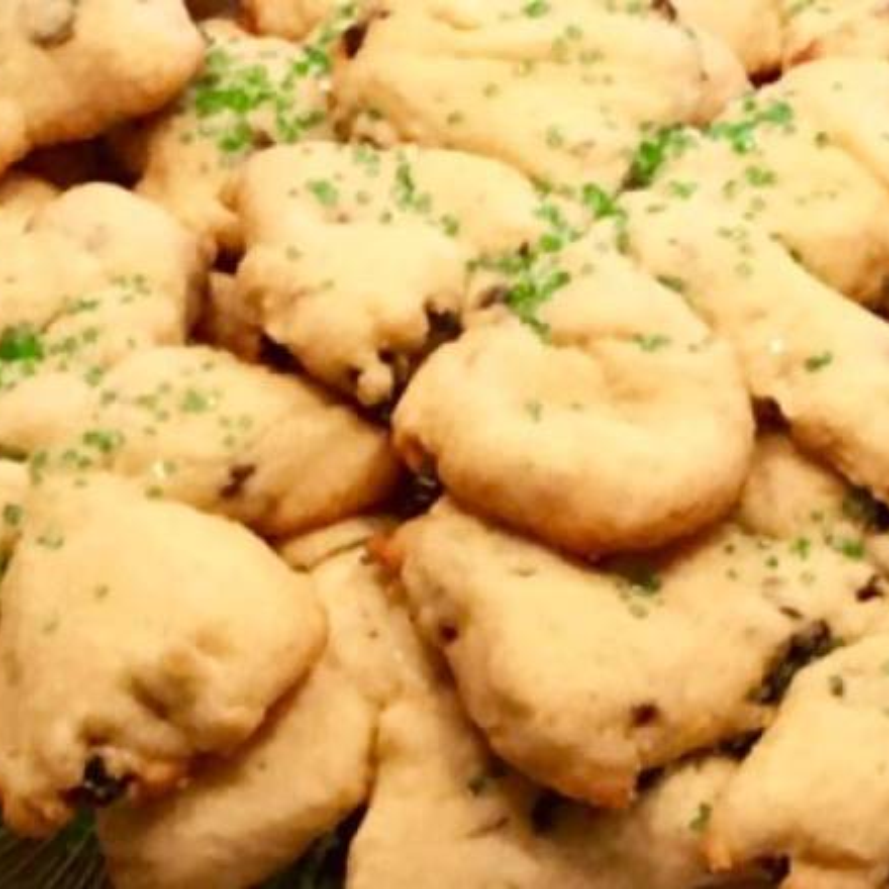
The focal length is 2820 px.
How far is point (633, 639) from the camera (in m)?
0.346
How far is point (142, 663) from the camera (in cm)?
34.6
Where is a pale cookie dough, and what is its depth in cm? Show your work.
Location: (615, 641)
Opposite edges: (425, 637), (829, 645)
Size in pixels = √((829 - 425)² + (645 - 637)²) = 404 px
True size ≈ 5.0 cm
Distance = focal length · true size / size in pixels = 2820 · 5.0 / 404 = 34.9 cm
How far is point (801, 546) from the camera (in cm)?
36.0
